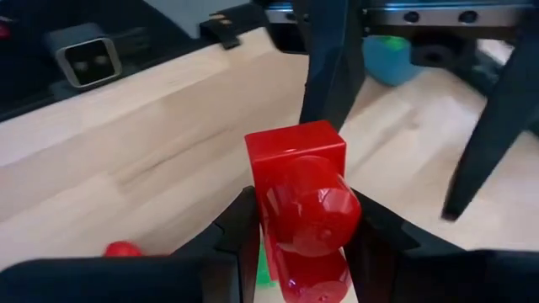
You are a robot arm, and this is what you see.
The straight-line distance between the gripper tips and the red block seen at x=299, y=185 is 4.4 cm.
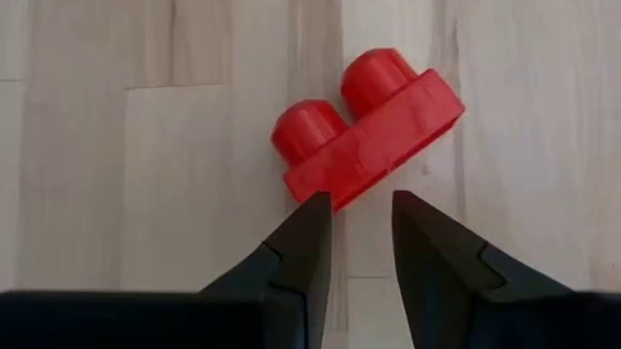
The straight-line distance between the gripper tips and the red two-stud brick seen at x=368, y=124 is 3.7 cm.
